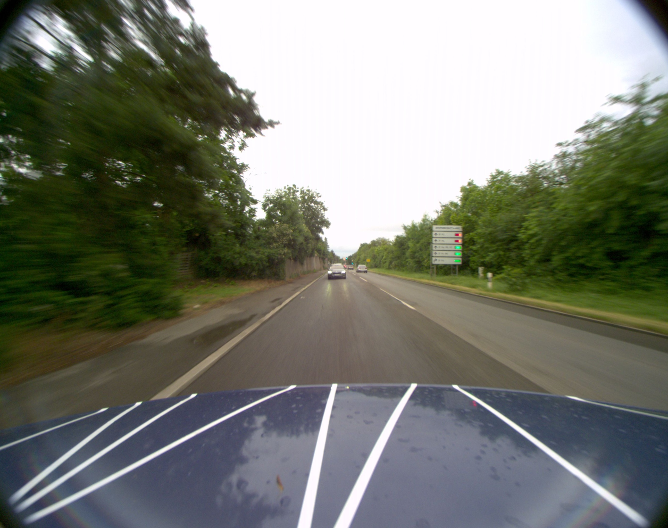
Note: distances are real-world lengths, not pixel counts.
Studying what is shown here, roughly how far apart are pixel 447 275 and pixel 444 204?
9.63 metres

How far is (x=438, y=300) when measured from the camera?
10.1m

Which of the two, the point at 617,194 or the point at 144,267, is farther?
the point at 617,194

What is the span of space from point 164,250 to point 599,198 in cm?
1866

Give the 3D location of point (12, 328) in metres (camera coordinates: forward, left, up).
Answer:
(3.38, 4.65, -0.89)

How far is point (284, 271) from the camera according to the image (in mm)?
17421

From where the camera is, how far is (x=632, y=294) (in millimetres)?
8867

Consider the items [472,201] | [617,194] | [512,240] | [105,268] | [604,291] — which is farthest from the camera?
[472,201]

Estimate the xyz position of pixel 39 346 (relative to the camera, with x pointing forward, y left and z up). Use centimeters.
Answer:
(347, 438, -118)

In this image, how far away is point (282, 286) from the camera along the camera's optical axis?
15544 mm

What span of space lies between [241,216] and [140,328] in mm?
10605

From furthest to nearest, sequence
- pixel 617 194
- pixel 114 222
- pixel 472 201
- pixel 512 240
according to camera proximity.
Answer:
pixel 472 201
pixel 512 240
pixel 617 194
pixel 114 222

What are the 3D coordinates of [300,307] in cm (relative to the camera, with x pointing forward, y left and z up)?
(858, 129, -150)

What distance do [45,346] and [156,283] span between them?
229cm

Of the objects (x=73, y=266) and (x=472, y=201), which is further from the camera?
(x=472, y=201)

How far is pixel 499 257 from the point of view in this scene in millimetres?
15646

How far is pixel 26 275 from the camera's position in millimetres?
3605

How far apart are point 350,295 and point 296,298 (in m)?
2.69

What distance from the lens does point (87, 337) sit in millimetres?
4246

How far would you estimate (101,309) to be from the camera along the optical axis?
443 cm

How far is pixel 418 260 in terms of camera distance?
2996cm

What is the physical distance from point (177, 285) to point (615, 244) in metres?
16.3

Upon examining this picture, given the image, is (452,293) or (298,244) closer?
(452,293)
